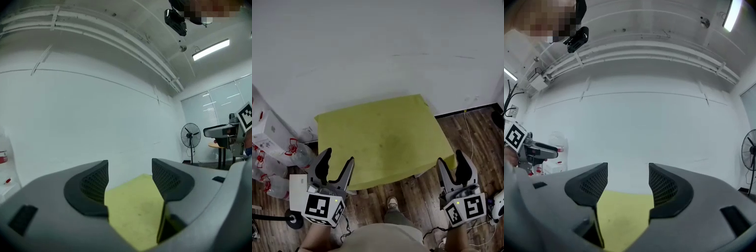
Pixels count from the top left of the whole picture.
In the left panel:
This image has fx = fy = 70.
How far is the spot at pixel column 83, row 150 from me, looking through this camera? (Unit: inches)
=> 26.6 in.
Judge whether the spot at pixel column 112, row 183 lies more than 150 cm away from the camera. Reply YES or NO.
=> NO.
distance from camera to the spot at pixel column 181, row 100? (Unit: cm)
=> 229.6 cm.
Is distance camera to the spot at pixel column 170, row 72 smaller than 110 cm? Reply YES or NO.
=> NO.
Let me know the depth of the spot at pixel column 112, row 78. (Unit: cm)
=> 108.2 cm.
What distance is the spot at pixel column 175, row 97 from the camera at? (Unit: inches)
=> 98.4 in.
